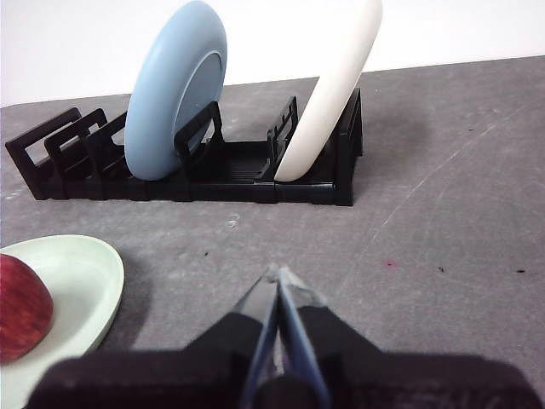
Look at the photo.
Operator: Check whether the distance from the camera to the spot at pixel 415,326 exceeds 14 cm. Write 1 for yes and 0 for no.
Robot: 1
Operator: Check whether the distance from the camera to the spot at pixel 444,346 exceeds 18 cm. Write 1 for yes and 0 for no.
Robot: 1
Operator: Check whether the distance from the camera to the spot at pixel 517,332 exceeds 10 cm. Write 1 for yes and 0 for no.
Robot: 1
